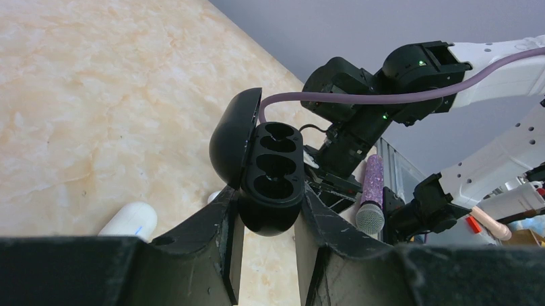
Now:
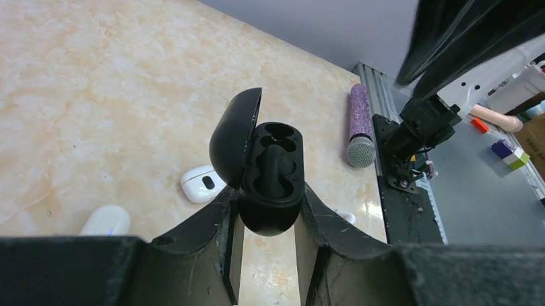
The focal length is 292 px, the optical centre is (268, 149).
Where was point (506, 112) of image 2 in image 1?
[498, 219]
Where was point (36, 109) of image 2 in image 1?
[96, 92]
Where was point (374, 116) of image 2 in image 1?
[384, 188]
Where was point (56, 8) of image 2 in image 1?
[135, 9]
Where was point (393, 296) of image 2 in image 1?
on the gripper
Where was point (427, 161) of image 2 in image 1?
[424, 244]
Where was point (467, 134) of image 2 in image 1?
[463, 230]
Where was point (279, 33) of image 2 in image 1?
hidden
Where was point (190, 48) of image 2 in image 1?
[239, 79]
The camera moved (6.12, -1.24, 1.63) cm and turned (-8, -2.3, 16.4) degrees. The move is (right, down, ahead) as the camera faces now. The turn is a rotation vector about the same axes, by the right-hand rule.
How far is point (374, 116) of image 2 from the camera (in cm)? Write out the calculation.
Same point in image 1: (384, 188)
Lens distortion: small
Without the rotation = (384, 188) rotated by (8, 2.3, -16.4) degrees = (398, 111)
Parallax in x = 398 - 374 = 24 px
Pixels from centre = 398 - 268 = 130 px
Depth = (focal length * move right - pixels from centre * move ahead) / parallax = (292 * 6.12 - 130 * 1.63) / 24 = (1787.04 - 211.9) / 24 = 1575.14 / 24 = 65.6 cm
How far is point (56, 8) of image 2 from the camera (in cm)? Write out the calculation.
Same point in image 1: (135, 9)
Lens distortion: small
Without the rotation = (135, 9) rotated by (8, 2.3, -16.4) degrees = (99, 5)
Parallax in x = 99 - 56 = 43 px
Pixels from centre = 99 - 268 = -169 px
Depth = (focal length * move right - pixels from centre * move ahead) / parallax = (292 * 6.12 - (-169) * 1.63) / 43 = (1787.04 - (-275.47)) / 43 = 2062.51 / 43 = 48.0 cm
